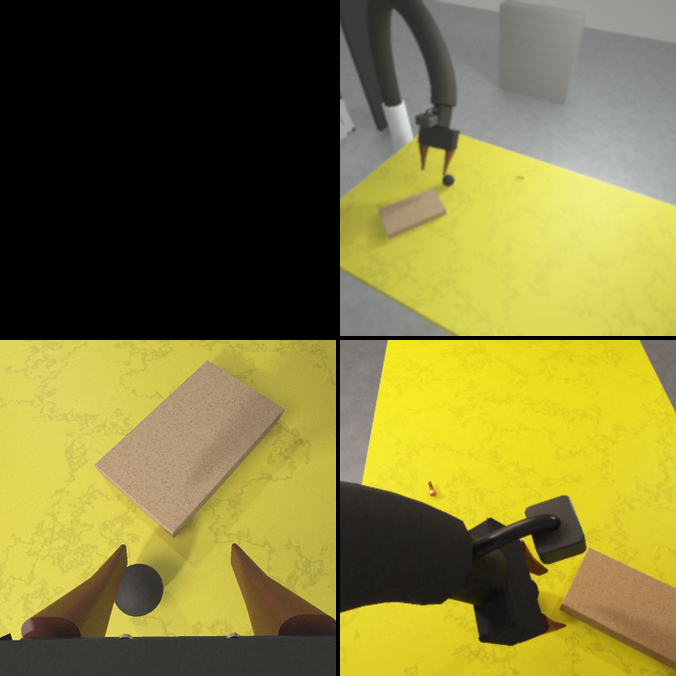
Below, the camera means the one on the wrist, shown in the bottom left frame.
Could you work out the distance between the spot at pixel (293, 546) and the box seen at (189, 446) (cm)? Leave out the unit.
13.2

How distant is the spot at pixel (204, 633) from the ball seen at (139, 590) (cm)? Leave out the unit.
7.1

Of the ball seen at (139, 590) and the spot at pixel (228, 436), which one is farther from the camera?
spot at pixel (228, 436)

Give the depth of the spot at pixel (297, 520) relative to the camera. Give it in cm. Leave out the unit.
22.2

Where along the depth axis is the box seen at (189, 446), counting from the camera (cm)? Leave out the unit.
22.8

Need depth of the spot at pixel (225, 544) from the camera. Give it in cm. Leave out the unit.
22.0

closest to cam between the spot at pixel (293, 546) and the spot at pixel (63, 442)?
spot at pixel (293, 546)

Camera distance of the spot at pixel (46, 596) (cm)? Leave out the unit.
21.8

